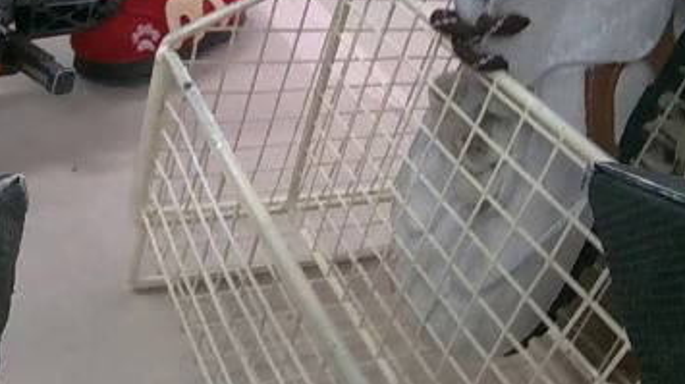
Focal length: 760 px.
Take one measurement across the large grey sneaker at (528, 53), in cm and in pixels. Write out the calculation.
Actual span ≈ 5.8 cm
Endpoints: (446, 11), (647, 115)
Span in pixels = √((647 - 446)² + (115 - 11)²) = 226 px
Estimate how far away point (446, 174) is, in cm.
22.5
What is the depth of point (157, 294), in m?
0.298
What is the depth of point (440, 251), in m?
0.225
